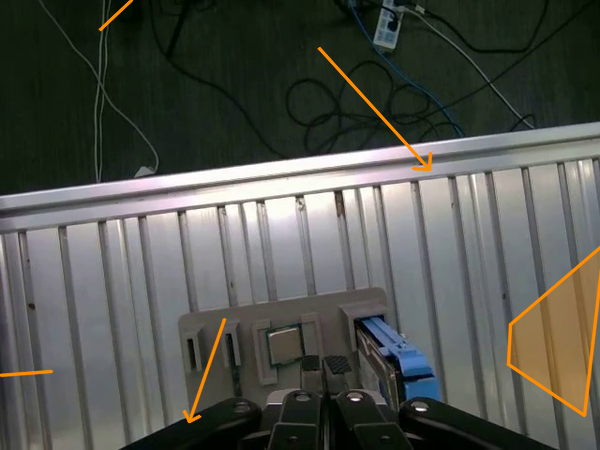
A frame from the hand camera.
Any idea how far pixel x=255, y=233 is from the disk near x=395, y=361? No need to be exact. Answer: About 20cm.
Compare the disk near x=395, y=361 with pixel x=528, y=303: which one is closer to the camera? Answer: It's the disk near x=395, y=361.
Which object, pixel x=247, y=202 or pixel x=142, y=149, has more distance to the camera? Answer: Farther: pixel x=142, y=149
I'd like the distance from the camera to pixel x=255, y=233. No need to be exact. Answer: Pixel x=255, y=233 sits about 38cm away.
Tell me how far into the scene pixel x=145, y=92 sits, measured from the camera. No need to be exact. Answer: Approximately 121cm.
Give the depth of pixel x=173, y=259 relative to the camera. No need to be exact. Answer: Looks like 37cm.
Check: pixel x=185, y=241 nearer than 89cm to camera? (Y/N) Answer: Y.
